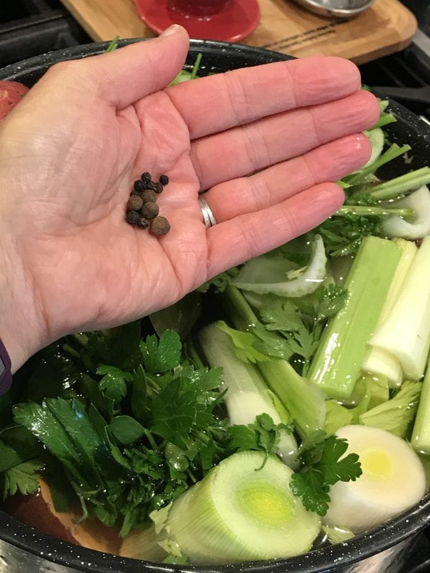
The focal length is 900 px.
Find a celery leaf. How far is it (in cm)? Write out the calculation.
Location: (395, 410)
Edge pixels: (375, 426), (422, 384)
Size in pixels = √((422 - 375)² + (426 - 384)²) = 63 px
Physical size ≈ 3.2 cm
Depth = focal length · physical size / size in pixels = 900 · 3.2 / 63 = 45.7 cm
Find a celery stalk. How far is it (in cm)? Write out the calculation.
Location: (355, 318)
Edge pixels: (327, 395), (385, 240)
Size in pixels = √((385 - 327)² + (395 - 240)²) = 165 px
Physical size ≈ 8.5 cm
Depth = focal length · physical size / size in pixels = 900 · 8.5 / 165 = 46.4 cm
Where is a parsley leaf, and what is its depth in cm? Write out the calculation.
Location: (300, 322)
Edge pixels: (268, 351), (337, 286)
Size in pixels = √((337 - 268)² + (351 - 286)²) = 95 px
Physical size ≈ 4.9 cm
Depth = focal length · physical size / size in pixels = 900 · 4.9 / 95 = 46.4 cm
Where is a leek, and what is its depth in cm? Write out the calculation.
Location: (237, 515)
Edge pixels: (120, 552), (314, 513)
Size in pixels = √((314 - 120)² + (552 - 513)²) = 198 px
Physical size ≈ 8.8 cm
Depth = focal length · physical size / size in pixels = 900 · 8.8 / 198 = 40.0 cm
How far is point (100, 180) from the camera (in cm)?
42.7
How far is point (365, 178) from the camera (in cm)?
52.1
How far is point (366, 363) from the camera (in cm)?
46.1
